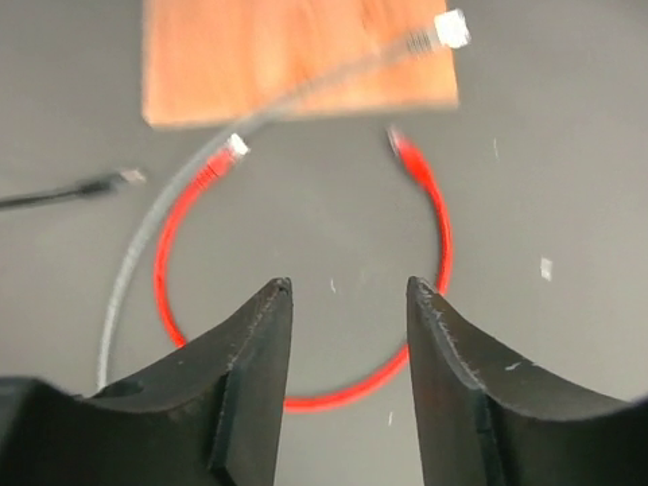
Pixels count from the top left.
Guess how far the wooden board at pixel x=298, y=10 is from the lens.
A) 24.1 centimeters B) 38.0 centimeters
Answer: B) 38.0 centimeters
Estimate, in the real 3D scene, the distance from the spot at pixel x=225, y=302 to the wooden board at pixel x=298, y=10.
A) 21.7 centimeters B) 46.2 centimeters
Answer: A) 21.7 centimeters
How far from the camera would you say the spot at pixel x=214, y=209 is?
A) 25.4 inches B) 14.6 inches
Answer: B) 14.6 inches
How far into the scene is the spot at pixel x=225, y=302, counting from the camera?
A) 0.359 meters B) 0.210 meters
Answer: A) 0.359 meters
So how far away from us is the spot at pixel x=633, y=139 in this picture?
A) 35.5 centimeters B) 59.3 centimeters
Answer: A) 35.5 centimeters
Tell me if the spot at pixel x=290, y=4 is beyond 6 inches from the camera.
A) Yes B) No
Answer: A) Yes
